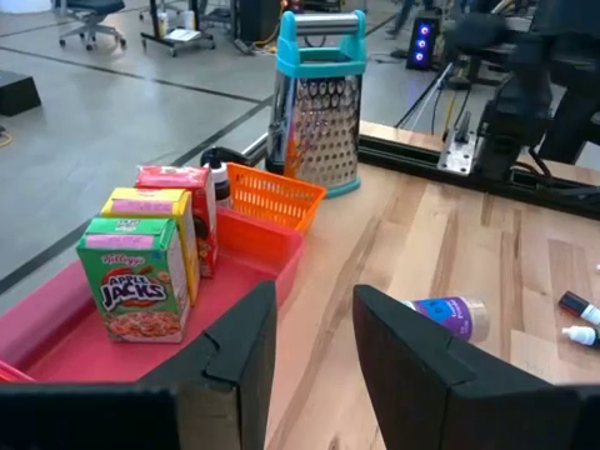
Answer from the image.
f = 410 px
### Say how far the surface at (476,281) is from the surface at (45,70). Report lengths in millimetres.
4178 mm.

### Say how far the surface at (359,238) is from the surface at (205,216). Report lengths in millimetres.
220 mm.

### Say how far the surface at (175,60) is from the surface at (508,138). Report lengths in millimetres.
3911 mm.

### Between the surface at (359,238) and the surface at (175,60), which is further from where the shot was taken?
The surface at (175,60).

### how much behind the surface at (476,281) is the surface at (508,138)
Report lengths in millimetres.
109 mm.

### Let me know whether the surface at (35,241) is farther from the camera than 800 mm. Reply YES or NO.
YES.

